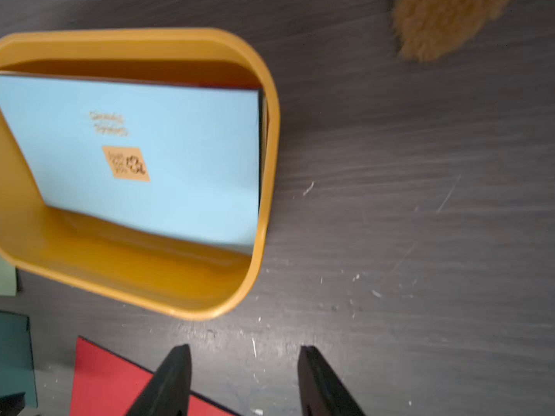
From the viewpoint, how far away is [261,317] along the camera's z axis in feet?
0.733

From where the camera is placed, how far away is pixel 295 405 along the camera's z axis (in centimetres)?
22.4

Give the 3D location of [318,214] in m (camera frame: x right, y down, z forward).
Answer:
(0.030, 0.005, 0.206)

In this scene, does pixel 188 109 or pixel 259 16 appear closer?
pixel 188 109

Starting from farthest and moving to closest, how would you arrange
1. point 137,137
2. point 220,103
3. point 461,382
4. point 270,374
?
point 270,374 → point 461,382 → point 137,137 → point 220,103

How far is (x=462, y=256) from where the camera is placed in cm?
19.0

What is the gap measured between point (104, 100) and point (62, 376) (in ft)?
1.029

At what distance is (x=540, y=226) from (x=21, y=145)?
388 millimetres

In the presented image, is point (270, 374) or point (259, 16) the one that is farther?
point (270, 374)

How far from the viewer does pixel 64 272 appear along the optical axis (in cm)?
18.6

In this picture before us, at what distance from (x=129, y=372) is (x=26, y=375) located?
165mm

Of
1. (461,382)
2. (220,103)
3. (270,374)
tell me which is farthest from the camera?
(270,374)

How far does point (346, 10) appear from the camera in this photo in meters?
0.189

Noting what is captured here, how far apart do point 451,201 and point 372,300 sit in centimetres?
8.4

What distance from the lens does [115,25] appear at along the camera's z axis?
0.226 meters

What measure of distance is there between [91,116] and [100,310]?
19.5 cm

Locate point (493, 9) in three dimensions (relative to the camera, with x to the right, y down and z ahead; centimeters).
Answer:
(12.8, -11.1, 17.0)

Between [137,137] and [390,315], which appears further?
[390,315]

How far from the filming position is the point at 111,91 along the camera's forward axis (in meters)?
0.162

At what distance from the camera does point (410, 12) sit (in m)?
0.172

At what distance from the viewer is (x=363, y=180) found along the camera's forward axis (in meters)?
0.197

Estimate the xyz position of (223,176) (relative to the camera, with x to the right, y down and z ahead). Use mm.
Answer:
(-38, -20, 177)

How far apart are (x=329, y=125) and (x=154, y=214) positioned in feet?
0.502
